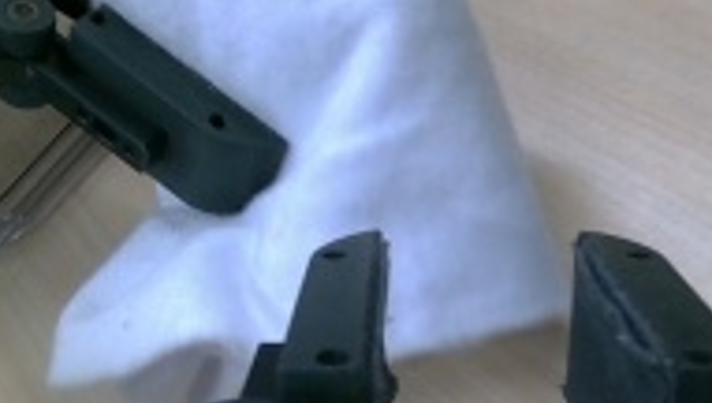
Please tell me the depth of pixel (564, 121) as seen from the camera. Give it in mm.
=> 166 mm
Give me the depth of pixel (650, 270). Give it in mm.
=> 83 mm
What distance is the white sock at (367, 83) from the camera at in mm?
=> 133 mm
I need to know: is pixel (706, 319) over 50 mm from the camera? Answer yes or no.
=> Yes
Let me know the depth of pixel (288, 240). Give it in mm.
=> 135 mm
